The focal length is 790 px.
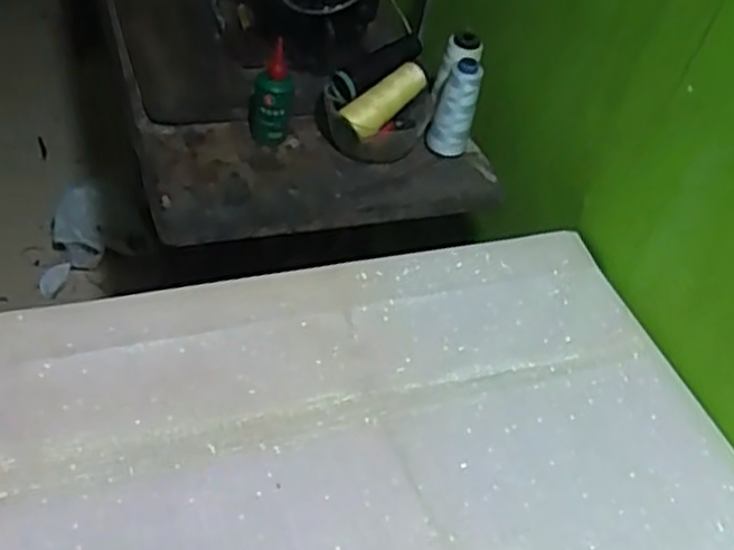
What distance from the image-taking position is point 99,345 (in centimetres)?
64.3

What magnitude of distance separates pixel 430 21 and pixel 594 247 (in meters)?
0.35

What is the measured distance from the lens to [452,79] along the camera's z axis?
0.84 meters

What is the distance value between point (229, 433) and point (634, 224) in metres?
0.42

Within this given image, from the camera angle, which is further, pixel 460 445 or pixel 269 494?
pixel 460 445

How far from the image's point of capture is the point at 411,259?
76.1cm

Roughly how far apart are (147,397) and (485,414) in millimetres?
279

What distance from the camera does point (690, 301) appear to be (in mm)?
710

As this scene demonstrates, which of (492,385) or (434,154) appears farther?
(434,154)

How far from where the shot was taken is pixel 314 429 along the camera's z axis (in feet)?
2.09

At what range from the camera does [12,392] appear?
1.994ft

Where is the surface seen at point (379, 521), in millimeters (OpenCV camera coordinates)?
(9, 183, 588)

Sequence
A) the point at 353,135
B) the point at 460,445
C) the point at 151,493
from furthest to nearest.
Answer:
the point at 353,135
the point at 460,445
the point at 151,493

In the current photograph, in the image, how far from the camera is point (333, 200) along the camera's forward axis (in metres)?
0.83

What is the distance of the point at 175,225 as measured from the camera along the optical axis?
0.76 metres

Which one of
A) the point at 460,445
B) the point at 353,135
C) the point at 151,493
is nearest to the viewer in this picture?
the point at 151,493

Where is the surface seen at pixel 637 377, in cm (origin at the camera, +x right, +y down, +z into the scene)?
(24.0, 9.1, 71.4)

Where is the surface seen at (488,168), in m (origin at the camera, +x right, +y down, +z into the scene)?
(0.136, -0.120, 0.893)

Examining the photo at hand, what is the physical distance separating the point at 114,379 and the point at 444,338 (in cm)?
28.5

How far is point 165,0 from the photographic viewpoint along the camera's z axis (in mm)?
970

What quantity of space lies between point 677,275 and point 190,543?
474 millimetres

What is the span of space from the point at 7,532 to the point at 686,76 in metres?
0.63
